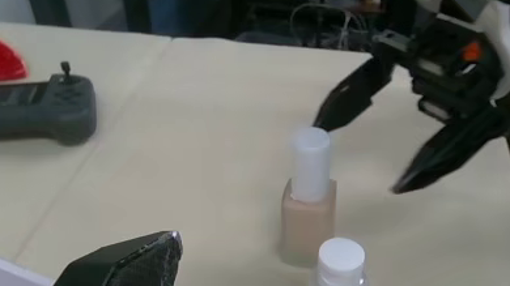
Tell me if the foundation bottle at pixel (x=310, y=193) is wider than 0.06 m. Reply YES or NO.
NO.

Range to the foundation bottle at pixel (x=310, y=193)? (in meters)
Approximately 0.343 m.

